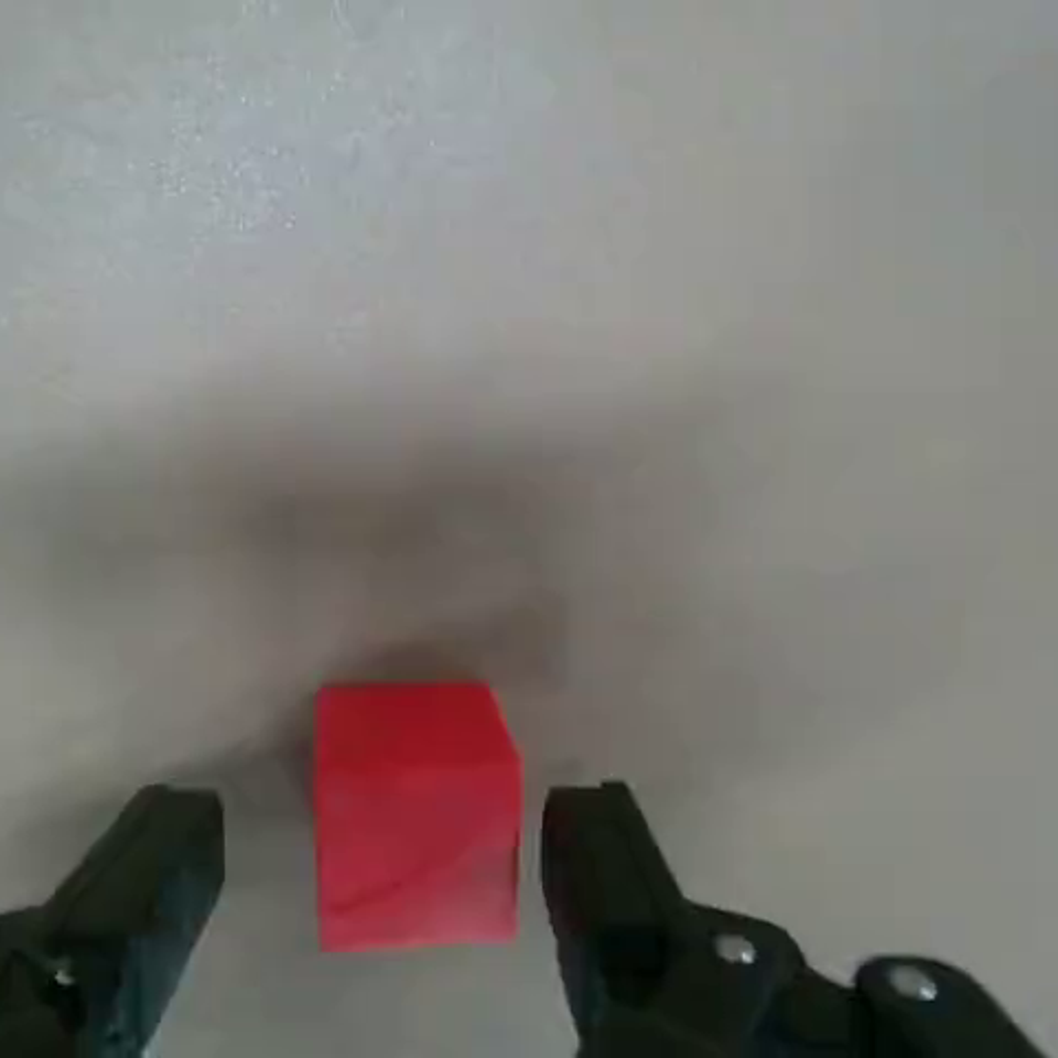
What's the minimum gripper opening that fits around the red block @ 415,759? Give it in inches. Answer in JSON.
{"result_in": 1.3}

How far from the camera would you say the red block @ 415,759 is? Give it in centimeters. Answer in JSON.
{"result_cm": 13.9}

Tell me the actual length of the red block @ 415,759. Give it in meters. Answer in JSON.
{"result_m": 0.046}

